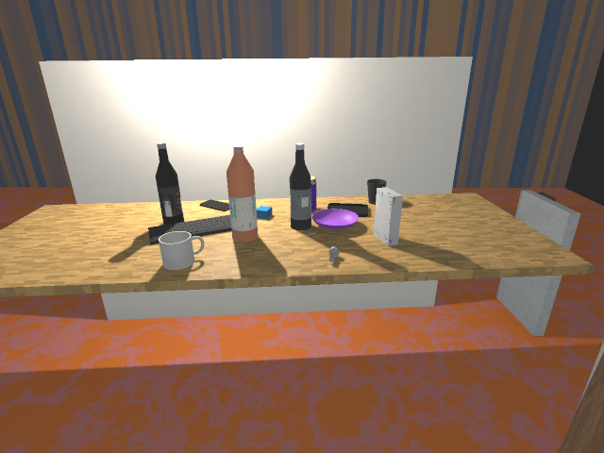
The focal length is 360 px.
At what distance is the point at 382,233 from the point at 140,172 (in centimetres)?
127.3

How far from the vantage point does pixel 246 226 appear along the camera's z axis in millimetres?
1203

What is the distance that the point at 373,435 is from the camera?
56.85 inches

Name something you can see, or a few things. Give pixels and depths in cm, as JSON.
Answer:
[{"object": "keyboard", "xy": [192, 227], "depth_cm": 129.6}, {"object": "box", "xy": [388, 215], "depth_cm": 114.9}, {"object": "bowl", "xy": [335, 218], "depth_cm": 139.0}, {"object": "bottle", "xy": [242, 197], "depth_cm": 116.2}]

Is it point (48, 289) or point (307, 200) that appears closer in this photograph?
point (48, 289)

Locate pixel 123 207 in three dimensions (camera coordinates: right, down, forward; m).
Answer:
(-0.767, -0.083, 1.559)

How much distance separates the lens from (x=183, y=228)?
128.9 cm

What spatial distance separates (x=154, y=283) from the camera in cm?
99.3

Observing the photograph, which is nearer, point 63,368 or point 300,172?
point 300,172

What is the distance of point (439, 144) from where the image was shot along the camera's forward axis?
184.5cm

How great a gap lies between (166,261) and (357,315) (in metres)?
1.39

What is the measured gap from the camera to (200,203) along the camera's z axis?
1.57 metres

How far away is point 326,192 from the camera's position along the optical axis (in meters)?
1.91

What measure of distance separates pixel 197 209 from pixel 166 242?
0.45 meters

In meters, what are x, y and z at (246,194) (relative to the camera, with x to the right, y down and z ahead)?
(-0.177, -0.101, 1.164)

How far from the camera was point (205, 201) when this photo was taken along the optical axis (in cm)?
159.0

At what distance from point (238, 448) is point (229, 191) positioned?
39.24 inches

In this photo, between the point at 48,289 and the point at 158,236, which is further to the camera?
the point at 158,236
